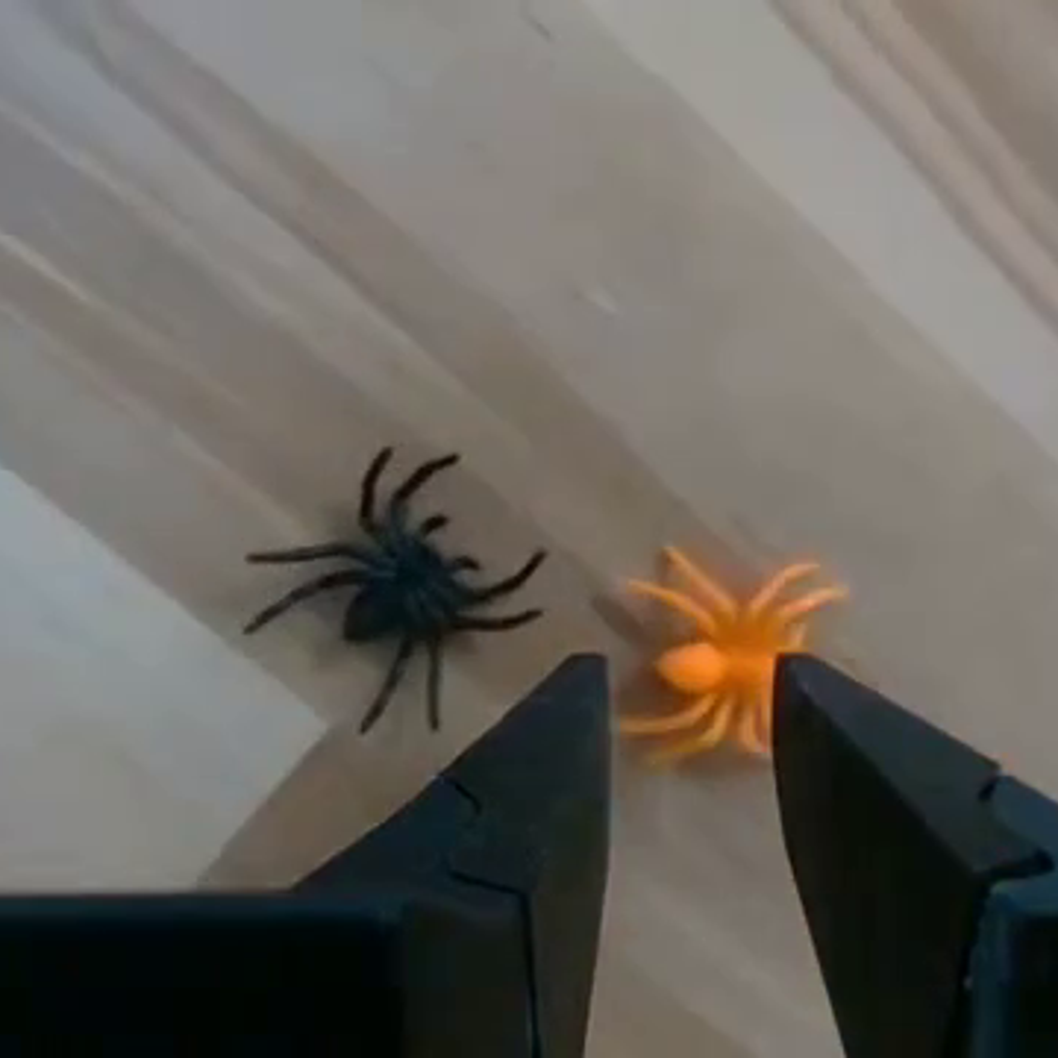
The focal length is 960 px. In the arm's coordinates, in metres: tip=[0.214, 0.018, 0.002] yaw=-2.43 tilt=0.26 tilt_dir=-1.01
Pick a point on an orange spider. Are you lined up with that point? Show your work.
Orange spider: pixel (721, 653)
Where the gripper would land: (694, 664)
Gap right in the picture ≈ 0.003 m
Gap up in the picture ≈ 0.001 m
Picture right, in the arm's axes = (cos(yaw), sin(yaw)) = (cos(-2.43), sin(-2.43)) = (-0.757, -0.653)
Picture up, in the arm's axes = (-sin(yaw), cos(yaw)) = (0.653, -0.757)
Move = gap right * picture right + gap up * picture up = 0.003 * (-0.757, -0.653) + 0.001 * (0.653, -0.757) = (-0.002, -0.003) m
New position = tip + move = (0.214, 0.018) + (-0.002, -0.003) = (0.212, 0.015) m
Length of the move = sqrt((-0.002)^2 + (-0.003)^2) = 0.004 m
Lined up (within 0.02 m)? 0.004 < 0.02, so yes
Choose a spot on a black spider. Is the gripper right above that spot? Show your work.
Black spider: pixel (395, 583)
Where the gripper would land: (694, 664)
Gap right in the picture ≈ -0.038 m
Gap up in the picture ≈ 0.010 m
Picture right, in the arm's axes = (cos(yaw), sin(yaw)) = (cos(-2.43), sin(-2.43)) = (-0.757, -0.653)
Picture up, in the arm's axes = (-sin(yaw), cos(yaw)) = (0.653, -0.757)
Move = gap right * picture right + gap up * picture up = -0.038 * (-0.757, -0.653) + 0.010 * (0.653, -0.757) = (0.035, 0.017) m
New position = tip + move = (0.214, 0.018) + (0.035, 0.017) = (0.249, 0.035) m
Length of the move = sqrt(0.035^2 + 0.017^2) = 0.039 m
Lined up (within 0.02 m)? 0.039 >= 0.02, so no
